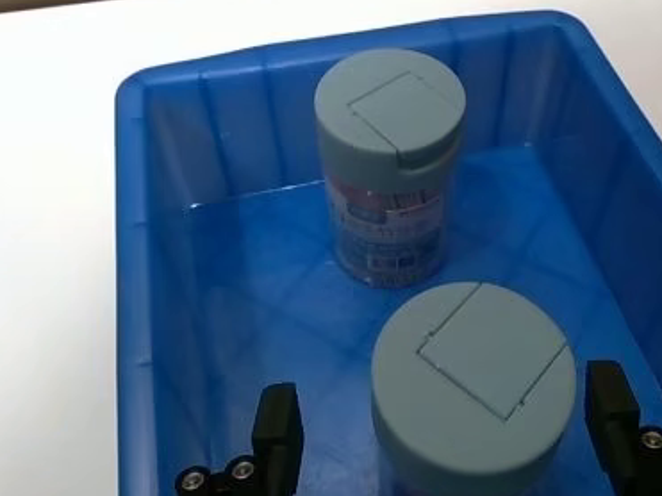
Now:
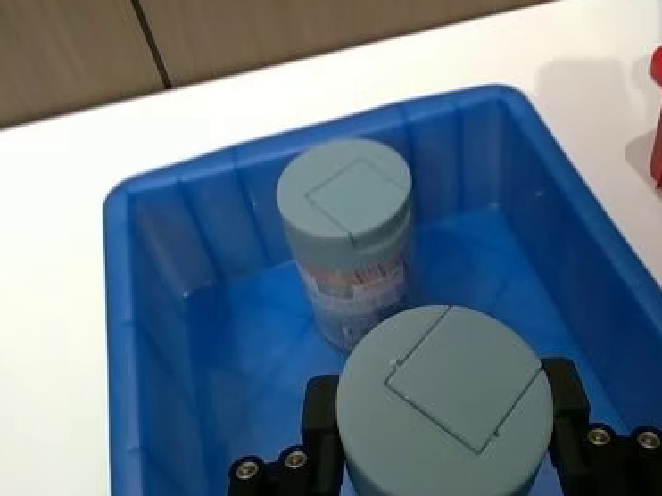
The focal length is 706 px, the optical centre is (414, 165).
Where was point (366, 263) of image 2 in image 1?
[408, 186]
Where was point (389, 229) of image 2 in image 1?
[439, 150]
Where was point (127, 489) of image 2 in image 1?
[136, 406]
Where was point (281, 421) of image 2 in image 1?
[291, 353]
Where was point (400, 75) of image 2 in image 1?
[432, 1]
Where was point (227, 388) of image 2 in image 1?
[234, 309]
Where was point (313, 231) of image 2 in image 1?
[356, 143]
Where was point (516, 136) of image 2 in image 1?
[571, 69]
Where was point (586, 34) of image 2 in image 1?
out of view
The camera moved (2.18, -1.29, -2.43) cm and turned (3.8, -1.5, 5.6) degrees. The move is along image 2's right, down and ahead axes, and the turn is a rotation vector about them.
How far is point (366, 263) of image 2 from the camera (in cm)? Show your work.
Same point in image 1: (408, 186)
Lens distortion: small
With the camera's turn undone = (408, 186) rotated by (-3.8, 1.5, -5.6) degrees = (431, 233)
Parallax in x = 431 − 366 = 65 px
Pixels from centre = 431 − 414 = 17 px
Depth = (focal length × move right − pixels from centre × move ahead) / parallax = (706 × 2.18 − 17 × (-2.43)) / 65 = (1539.08 − (-41.31)) / 65 = 1580.39 / 65 = 24.3 cm
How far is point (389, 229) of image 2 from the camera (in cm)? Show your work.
Same point in image 1: (439, 150)
Lens distortion: small
With the camera's turn undone = (439, 150) rotated by (-3.8, 1.5, -5.6) degrees = (458, 194)
Parallax in x = 458 − 389 = 69 px
Pixels from centre = 458 − 414 = 44 px
Depth = (focal length × move right − pixels from centre × move ahead) / parallax = (706 × 2.18 − 44 × (-2.43)) / 69 = (1539.08 − (-106.92)) / 69 = 1646 / 69 = 23.9 cm
